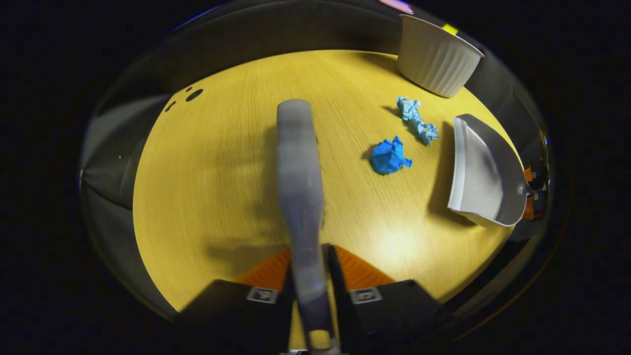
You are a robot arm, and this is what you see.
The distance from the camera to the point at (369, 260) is 13.1 centimetres.
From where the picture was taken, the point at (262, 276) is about 8.3 centimetres away.
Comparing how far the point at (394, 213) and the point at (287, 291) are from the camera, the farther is the point at (394, 213).
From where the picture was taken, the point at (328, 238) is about 14.1 centimetres away.
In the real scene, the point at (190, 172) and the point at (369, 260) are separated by 25.2 centimetres, point to point.
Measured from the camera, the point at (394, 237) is 13.9 centimetres away.
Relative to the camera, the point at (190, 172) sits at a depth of 16.9 centimetres.
